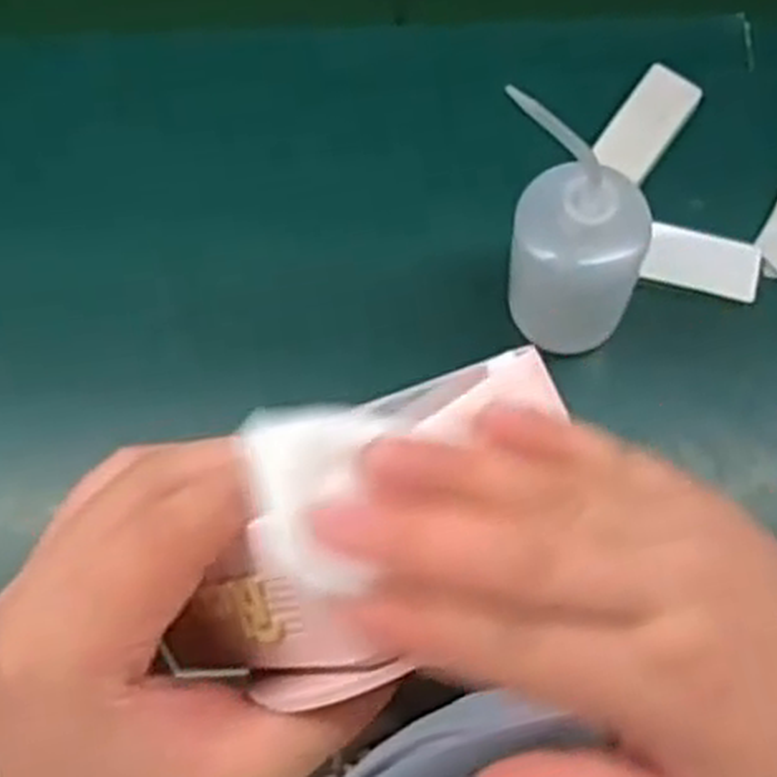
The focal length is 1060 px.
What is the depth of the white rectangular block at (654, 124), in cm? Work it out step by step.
Opposite edges: (682, 76), (614, 169)
Physical span ≈ 8.1 cm
Span in the image = √((682 - 614)² + (169 - 76)²) = 115 px
Depth = focal length × physical span / span in the image = 1060 × 8.1 / 115 = 74.7 cm
